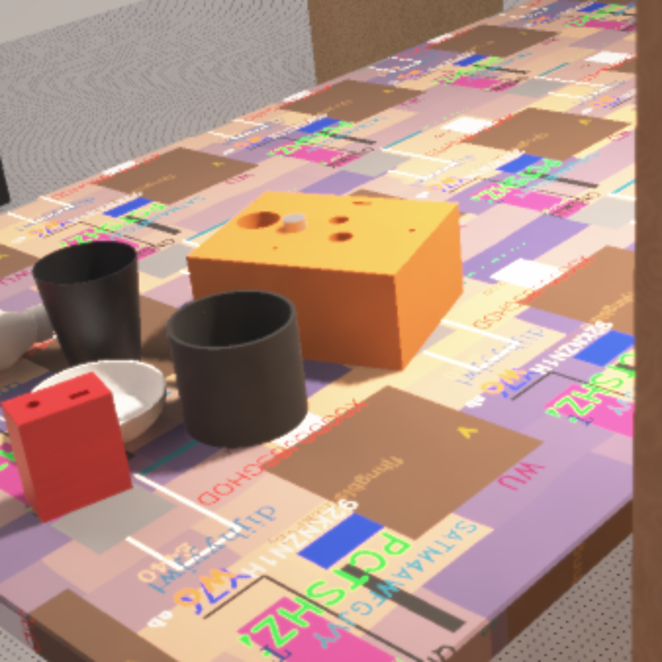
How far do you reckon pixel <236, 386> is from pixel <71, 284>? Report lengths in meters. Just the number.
0.167
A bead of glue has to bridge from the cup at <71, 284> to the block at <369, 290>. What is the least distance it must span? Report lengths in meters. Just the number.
0.037
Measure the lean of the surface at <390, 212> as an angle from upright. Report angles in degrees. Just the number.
90
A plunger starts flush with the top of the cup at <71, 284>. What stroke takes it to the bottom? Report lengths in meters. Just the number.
0.084
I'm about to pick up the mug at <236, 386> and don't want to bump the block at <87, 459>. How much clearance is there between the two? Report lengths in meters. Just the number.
0.058
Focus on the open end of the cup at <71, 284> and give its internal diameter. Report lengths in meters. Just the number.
0.079
